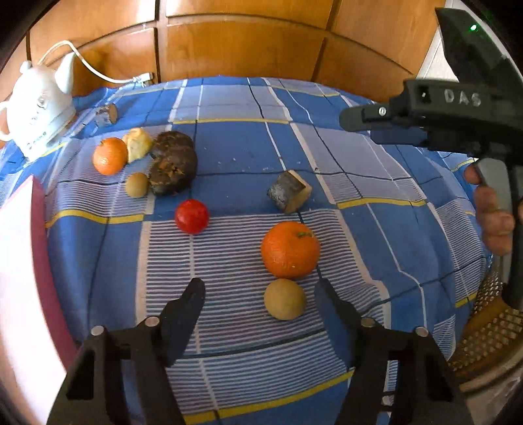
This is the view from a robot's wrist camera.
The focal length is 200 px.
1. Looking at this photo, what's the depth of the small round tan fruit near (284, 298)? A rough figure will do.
about 0.11 m
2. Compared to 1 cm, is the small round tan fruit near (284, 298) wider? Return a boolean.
true
